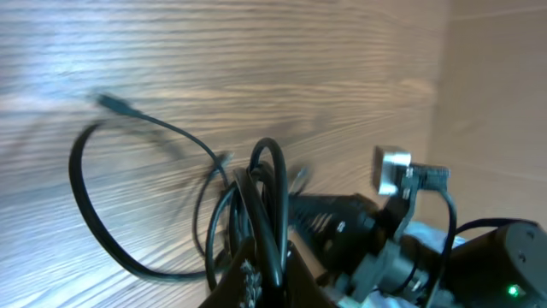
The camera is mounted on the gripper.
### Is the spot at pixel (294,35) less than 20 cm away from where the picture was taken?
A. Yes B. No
B

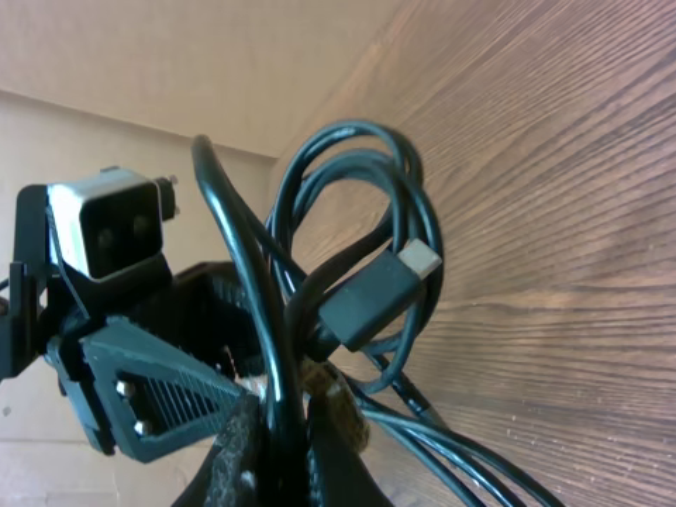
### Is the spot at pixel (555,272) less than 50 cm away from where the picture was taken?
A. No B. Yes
B

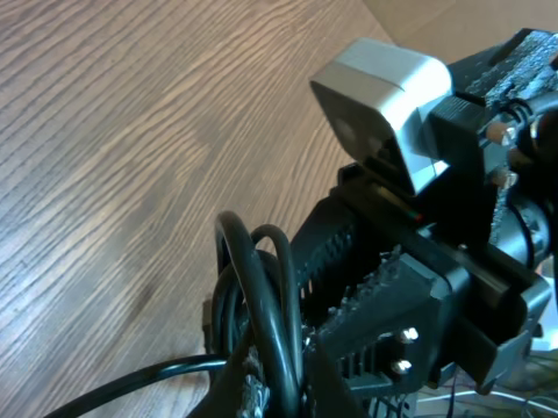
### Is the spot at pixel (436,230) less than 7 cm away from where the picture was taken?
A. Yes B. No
B

